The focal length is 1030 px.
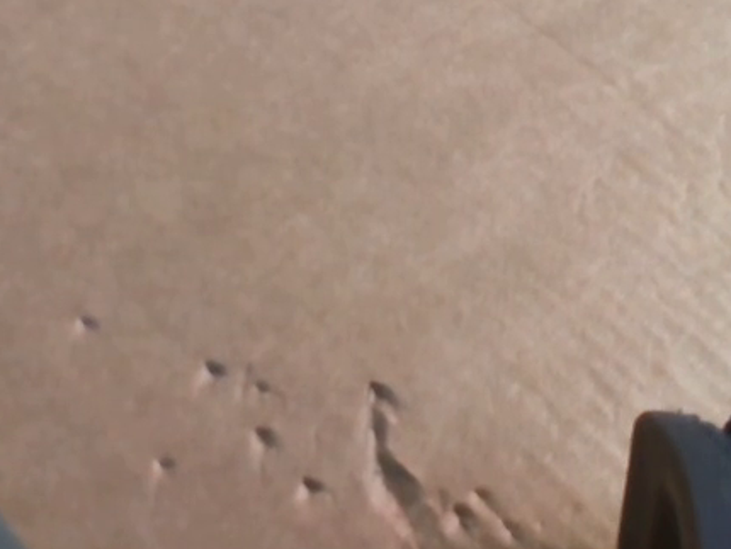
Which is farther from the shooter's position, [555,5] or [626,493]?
[555,5]

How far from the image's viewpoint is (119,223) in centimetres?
13.9

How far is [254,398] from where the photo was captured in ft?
0.417

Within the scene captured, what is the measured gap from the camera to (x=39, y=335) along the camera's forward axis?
128 mm

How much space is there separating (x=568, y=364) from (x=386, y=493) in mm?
32

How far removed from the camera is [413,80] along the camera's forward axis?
16.6cm

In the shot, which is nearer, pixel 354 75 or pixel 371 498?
pixel 371 498

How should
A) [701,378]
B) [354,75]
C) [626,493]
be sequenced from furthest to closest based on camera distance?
[354,75]
[701,378]
[626,493]

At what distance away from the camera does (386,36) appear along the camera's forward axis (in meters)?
0.171

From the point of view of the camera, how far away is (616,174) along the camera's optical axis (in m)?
0.161

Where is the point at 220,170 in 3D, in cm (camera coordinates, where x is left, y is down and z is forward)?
(2.1, -1.5, 14.8)

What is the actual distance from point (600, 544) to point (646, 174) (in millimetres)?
62

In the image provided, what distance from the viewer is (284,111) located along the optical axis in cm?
15.7

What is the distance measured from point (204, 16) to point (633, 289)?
0.080m

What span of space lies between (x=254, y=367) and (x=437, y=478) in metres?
0.026

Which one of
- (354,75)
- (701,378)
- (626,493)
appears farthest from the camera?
(354,75)

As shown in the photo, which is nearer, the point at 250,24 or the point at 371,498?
the point at 371,498

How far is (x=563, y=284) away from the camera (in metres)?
0.146

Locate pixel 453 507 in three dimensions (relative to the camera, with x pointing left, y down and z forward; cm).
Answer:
(-1.0, 2.8, 12.3)

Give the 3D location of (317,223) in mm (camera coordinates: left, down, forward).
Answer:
(7, -7, 145)

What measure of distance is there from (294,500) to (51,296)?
0.041 meters

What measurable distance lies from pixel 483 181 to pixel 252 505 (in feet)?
0.206

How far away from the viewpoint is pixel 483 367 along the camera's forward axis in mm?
135
